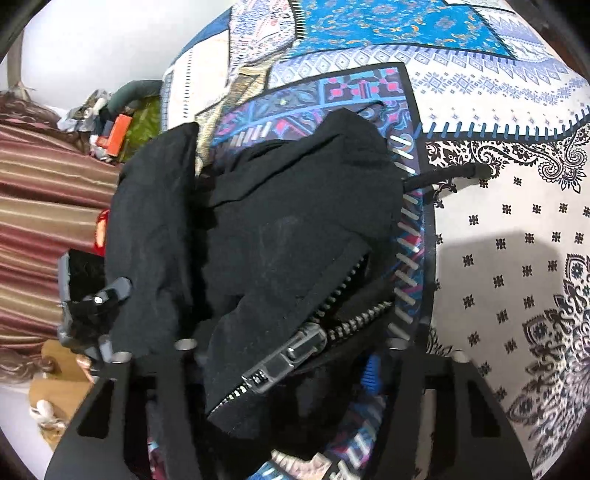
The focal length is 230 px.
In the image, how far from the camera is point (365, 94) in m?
0.139

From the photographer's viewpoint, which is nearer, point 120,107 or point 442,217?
point 442,217

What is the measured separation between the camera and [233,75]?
315 mm

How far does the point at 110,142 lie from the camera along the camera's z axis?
3.335 ft

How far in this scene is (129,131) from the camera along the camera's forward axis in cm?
106.9

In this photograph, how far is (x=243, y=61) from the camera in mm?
298

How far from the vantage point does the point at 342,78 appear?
0.147 m

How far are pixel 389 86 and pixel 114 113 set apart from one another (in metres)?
1.606

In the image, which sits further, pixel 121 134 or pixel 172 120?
pixel 121 134

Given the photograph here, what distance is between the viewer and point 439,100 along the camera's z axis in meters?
0.112

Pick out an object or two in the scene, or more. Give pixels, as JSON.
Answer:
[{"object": "hoodie", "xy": [265, 229]}, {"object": "bedspread", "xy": [516, 259]}, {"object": "black drawstring", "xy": [446, 175]}]

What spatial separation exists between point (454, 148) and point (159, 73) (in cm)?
173.3

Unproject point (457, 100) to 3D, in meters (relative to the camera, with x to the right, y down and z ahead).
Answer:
(0.122, -0.104, 0.104)

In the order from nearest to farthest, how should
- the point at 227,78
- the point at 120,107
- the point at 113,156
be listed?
1. the point at 227,78
2. the point at 120,107
3. the point at 113,156

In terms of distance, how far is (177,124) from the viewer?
392 mm

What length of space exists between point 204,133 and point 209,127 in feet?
0.054

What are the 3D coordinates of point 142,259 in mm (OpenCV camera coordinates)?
(-111, 11, 148)

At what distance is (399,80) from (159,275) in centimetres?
23.1
